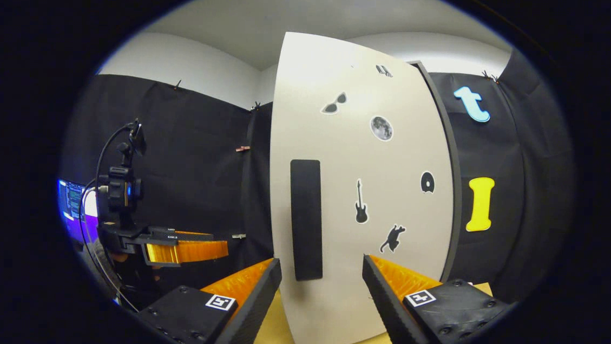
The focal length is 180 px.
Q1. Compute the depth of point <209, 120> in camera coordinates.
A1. 101.4 cm

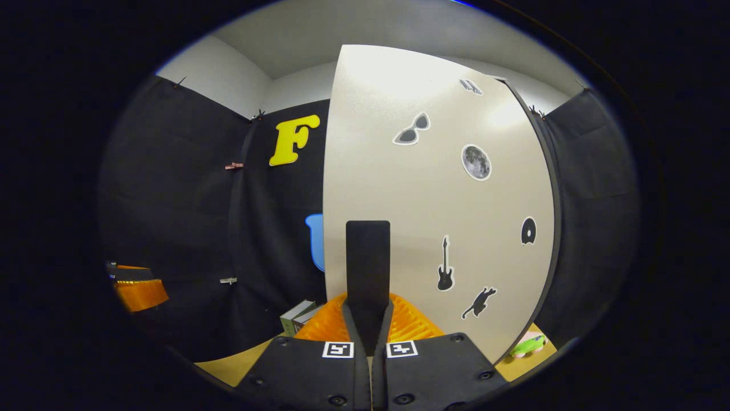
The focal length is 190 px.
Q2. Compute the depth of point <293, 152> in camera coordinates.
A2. 68.3 cm

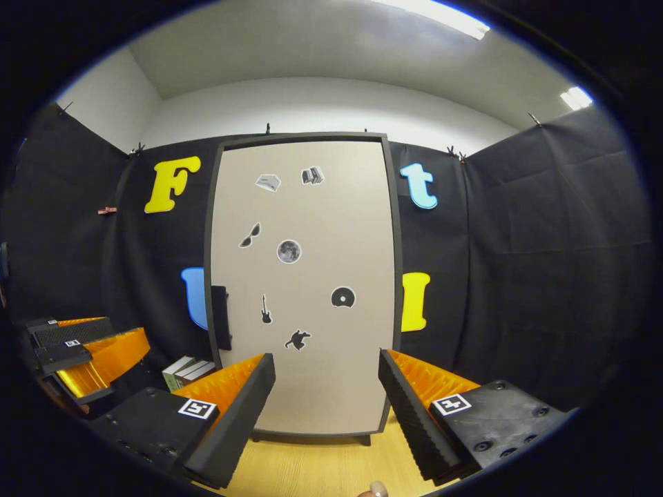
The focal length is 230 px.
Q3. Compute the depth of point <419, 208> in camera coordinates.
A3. 114.2 cm

